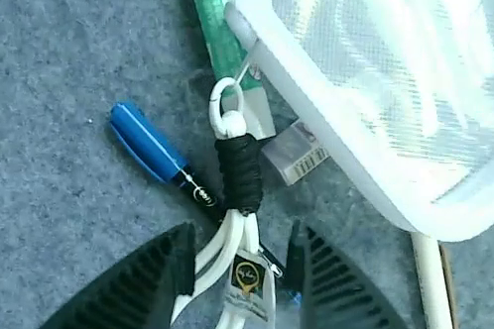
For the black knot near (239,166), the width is 1.5 centimetres.
